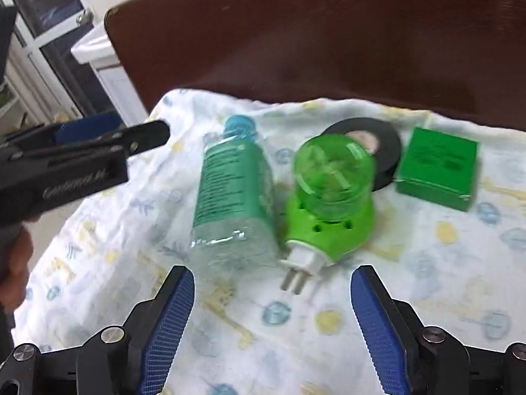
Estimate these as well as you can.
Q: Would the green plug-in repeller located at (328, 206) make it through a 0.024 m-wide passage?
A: no
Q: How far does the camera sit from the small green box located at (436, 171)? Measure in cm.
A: 21.7 cm
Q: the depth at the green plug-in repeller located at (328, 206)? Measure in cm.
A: 17.2 cm
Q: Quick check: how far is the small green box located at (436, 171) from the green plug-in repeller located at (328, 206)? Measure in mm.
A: 104 mm
